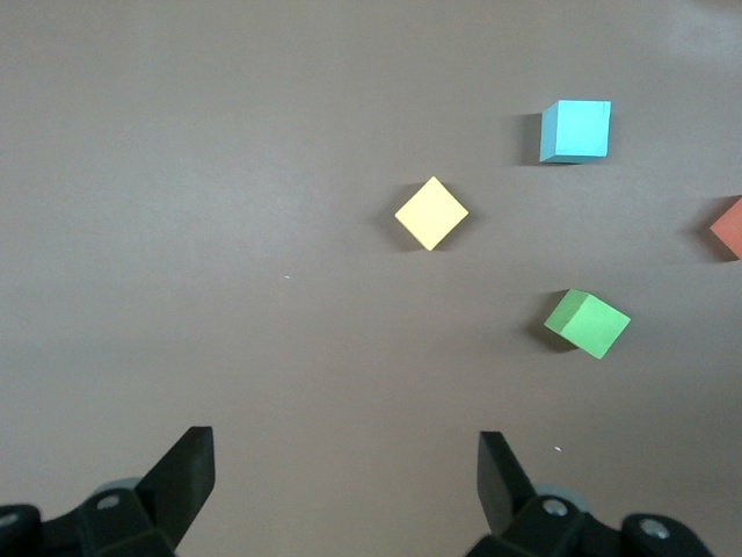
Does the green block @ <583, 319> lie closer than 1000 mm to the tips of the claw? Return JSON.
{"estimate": true}
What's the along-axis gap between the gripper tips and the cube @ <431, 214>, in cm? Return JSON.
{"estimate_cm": 37.6}
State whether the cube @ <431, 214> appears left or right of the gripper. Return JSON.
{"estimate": "right"}
